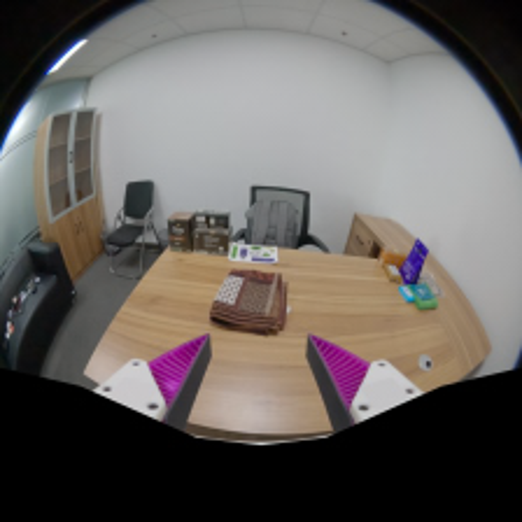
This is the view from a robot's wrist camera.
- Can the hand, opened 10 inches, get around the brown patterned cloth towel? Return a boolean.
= True
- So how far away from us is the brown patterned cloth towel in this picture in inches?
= 21.3
